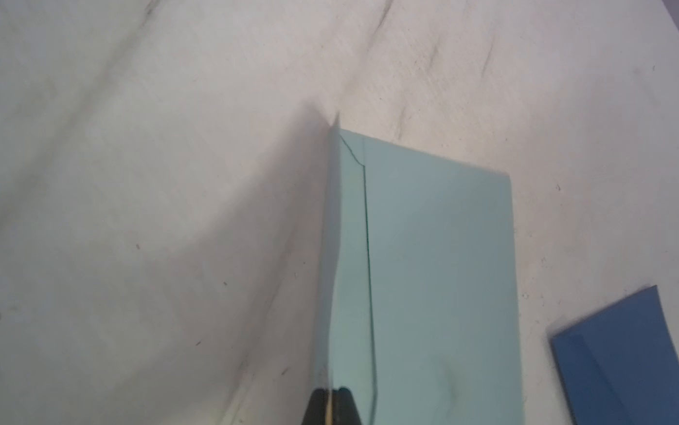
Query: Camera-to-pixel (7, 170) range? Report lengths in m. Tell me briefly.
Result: Maybe 0.109 m.
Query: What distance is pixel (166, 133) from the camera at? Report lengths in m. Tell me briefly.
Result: Close to 0.130 m.
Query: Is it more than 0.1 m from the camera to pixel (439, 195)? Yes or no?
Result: Yes.
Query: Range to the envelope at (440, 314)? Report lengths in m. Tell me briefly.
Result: 0.157 m from the camera.
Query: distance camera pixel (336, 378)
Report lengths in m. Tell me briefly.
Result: Close to 0.134 m.
